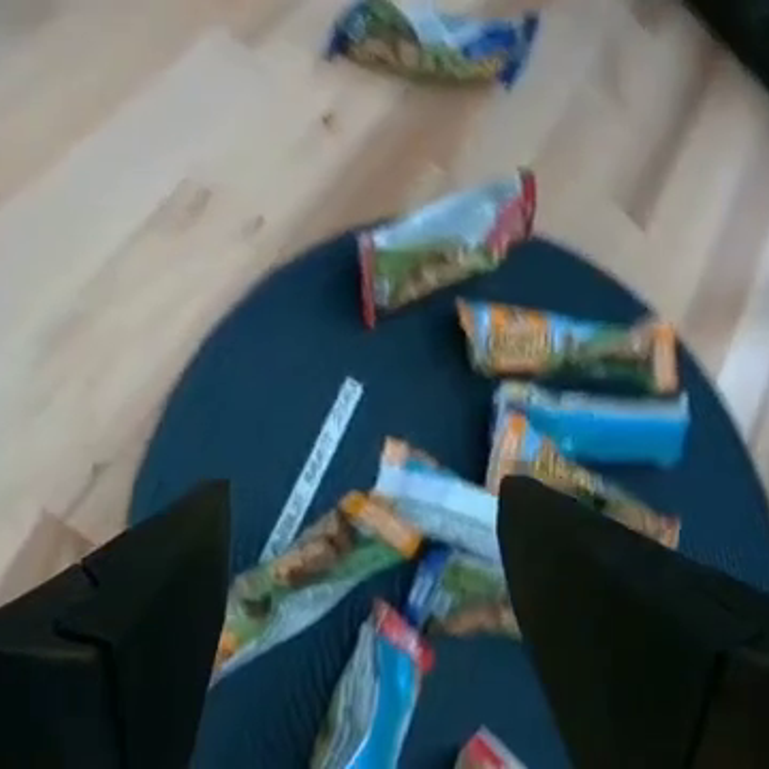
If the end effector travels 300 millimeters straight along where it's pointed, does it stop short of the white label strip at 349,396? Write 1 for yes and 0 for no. 0
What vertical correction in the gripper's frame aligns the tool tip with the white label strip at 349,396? down: 55 millimeters
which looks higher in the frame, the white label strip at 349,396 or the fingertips the white label strip at 349,396
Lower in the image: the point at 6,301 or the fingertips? the fingertips
